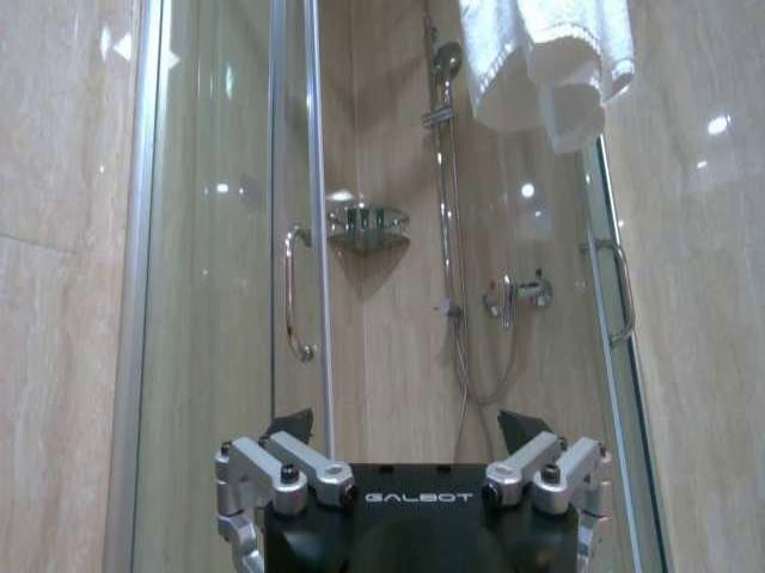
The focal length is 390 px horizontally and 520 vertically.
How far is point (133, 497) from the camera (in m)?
0.694
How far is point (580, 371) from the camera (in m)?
1.097
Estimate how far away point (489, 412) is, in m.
1.214
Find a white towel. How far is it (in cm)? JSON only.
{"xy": [548, 60], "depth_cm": 52.5}
